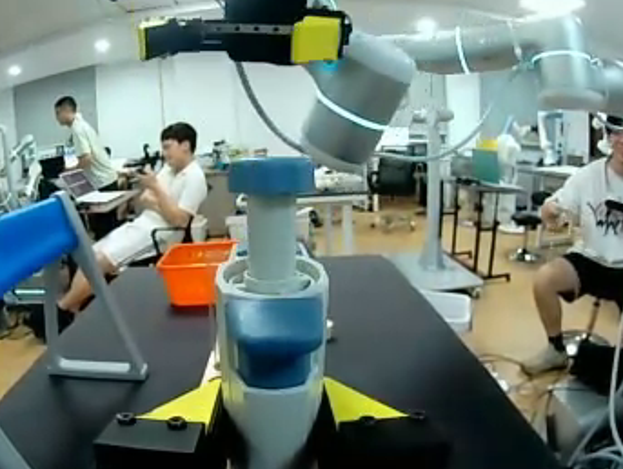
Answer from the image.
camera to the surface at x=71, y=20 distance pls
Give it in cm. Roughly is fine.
304 cm.
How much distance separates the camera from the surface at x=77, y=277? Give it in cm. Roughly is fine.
205 cm.
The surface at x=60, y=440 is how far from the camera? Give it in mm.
338 mm.
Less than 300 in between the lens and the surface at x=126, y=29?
Yes.
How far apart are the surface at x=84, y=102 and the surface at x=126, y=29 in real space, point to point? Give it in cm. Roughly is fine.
195 cm.
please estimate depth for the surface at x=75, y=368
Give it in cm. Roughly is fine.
46 cm.
